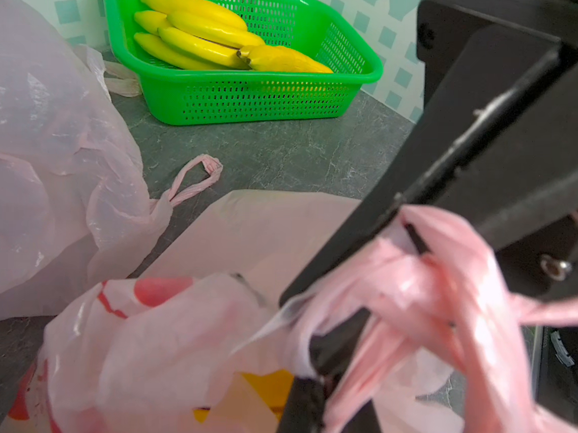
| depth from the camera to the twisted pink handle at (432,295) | 2.3in |
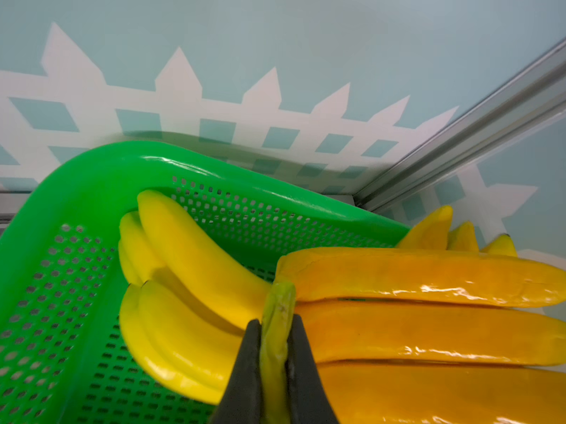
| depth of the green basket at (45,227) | 5.5in |
